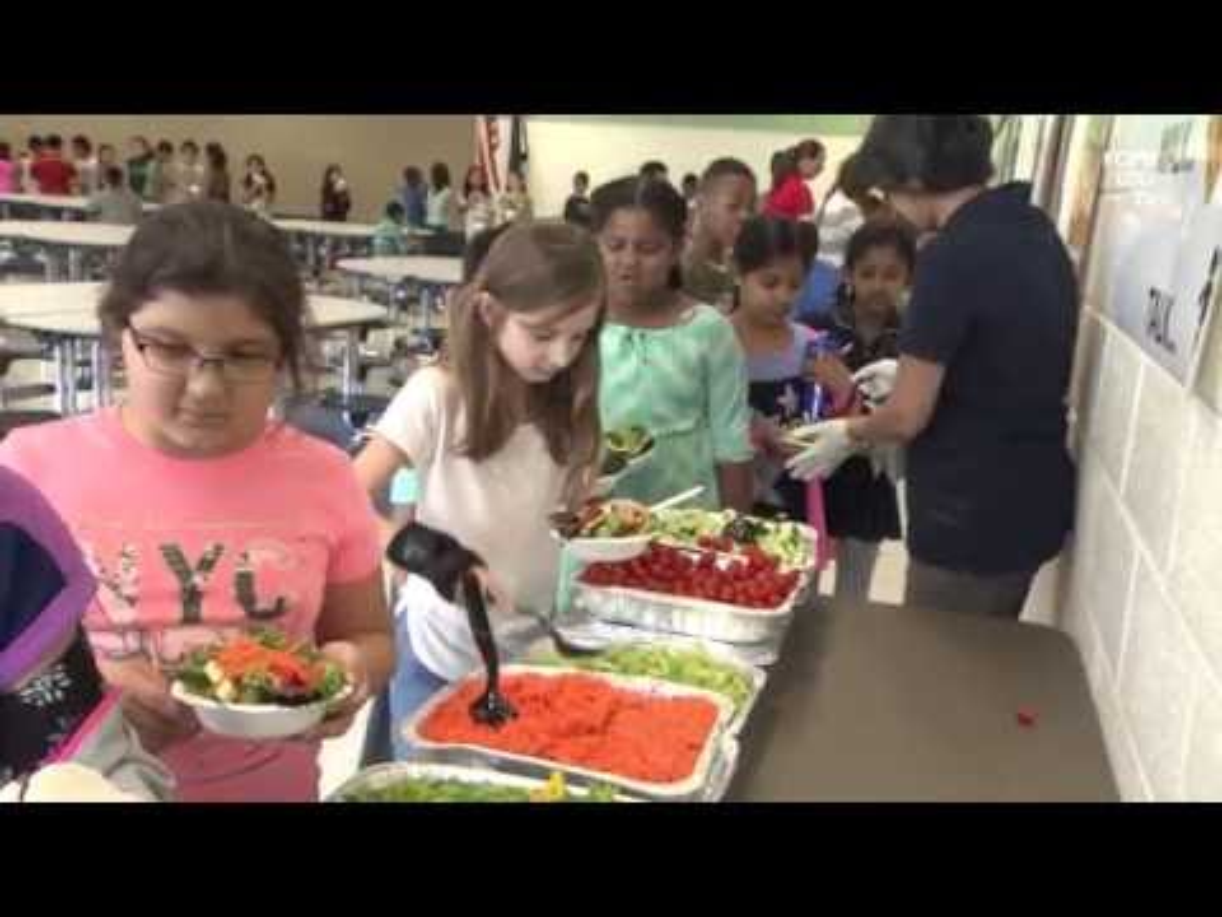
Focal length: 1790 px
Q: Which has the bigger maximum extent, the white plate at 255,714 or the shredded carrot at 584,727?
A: the shredded carrot
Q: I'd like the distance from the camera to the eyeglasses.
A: 1.77 metres
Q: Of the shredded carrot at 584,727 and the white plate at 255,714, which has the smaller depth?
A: the white plate
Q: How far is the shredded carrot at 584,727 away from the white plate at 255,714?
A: 0.43 metres
